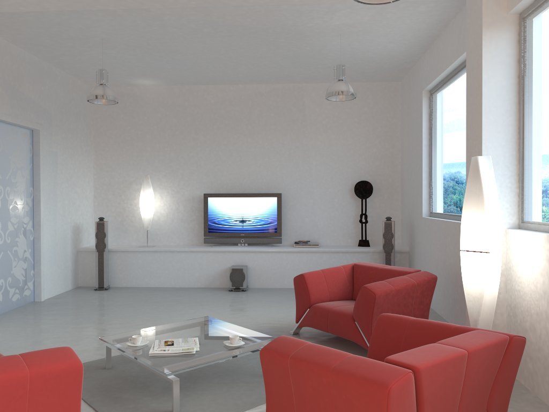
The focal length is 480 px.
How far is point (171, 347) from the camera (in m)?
3.704
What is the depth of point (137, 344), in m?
3.773
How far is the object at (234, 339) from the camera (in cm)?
380.0
